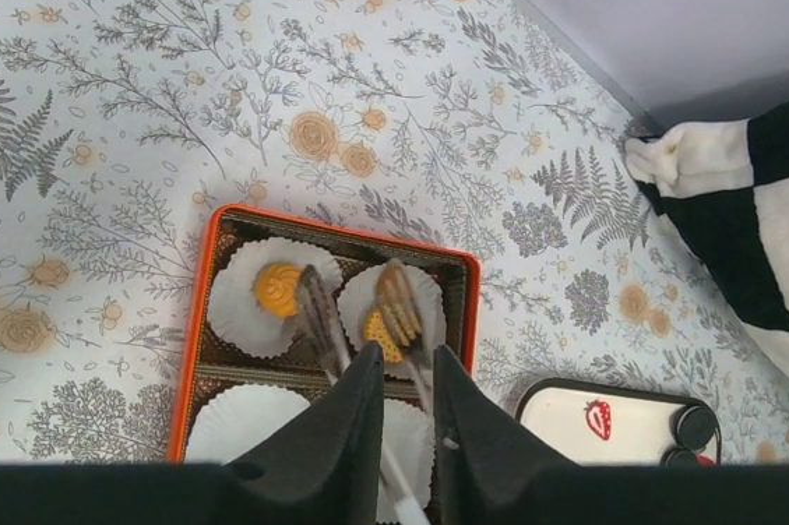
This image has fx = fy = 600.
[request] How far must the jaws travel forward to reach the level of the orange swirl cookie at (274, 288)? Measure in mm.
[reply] 185 mm
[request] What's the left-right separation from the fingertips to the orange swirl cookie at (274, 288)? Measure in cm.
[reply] left 10.0 cm
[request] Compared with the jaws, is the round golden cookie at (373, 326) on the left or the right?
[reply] left
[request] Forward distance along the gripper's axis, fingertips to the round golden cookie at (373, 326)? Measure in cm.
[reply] 18.7 cm
